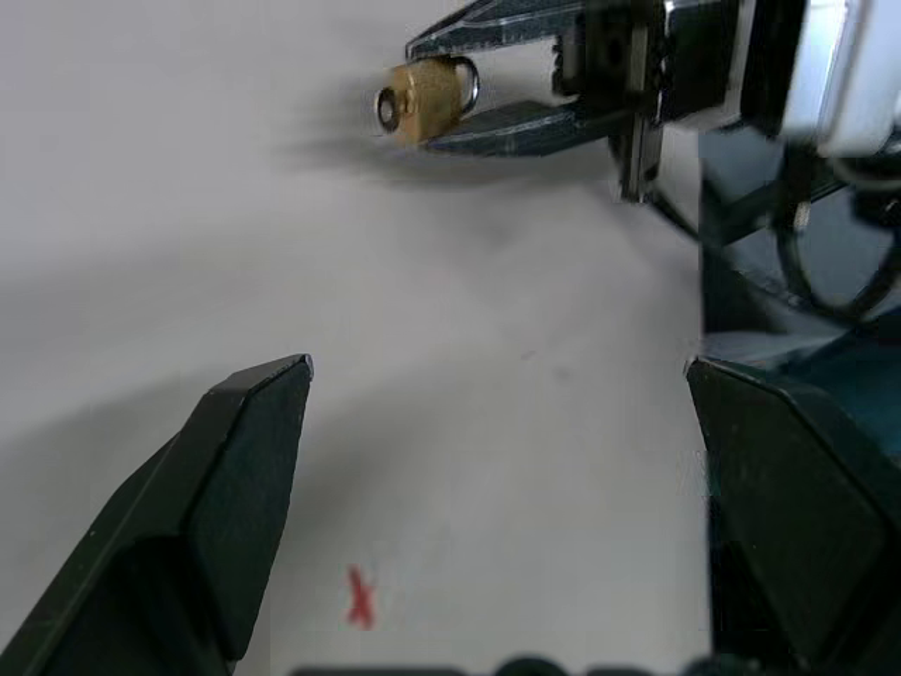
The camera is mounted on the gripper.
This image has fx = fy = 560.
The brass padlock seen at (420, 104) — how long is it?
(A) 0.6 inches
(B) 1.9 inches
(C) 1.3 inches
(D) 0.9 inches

C

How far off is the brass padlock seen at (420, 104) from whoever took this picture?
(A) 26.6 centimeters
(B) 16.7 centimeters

B

